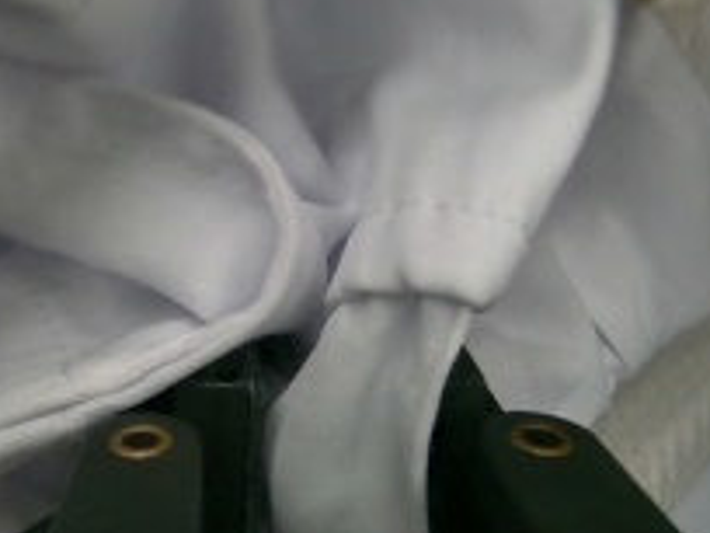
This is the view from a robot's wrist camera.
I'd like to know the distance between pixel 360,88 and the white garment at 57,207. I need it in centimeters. 4.3 cm
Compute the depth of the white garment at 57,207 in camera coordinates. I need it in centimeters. 9.4 cm
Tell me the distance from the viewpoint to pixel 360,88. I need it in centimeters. 10.3 cm
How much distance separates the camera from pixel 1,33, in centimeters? 9.4 cm
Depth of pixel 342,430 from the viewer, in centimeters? 8.1 cm
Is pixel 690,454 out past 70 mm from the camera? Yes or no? yes
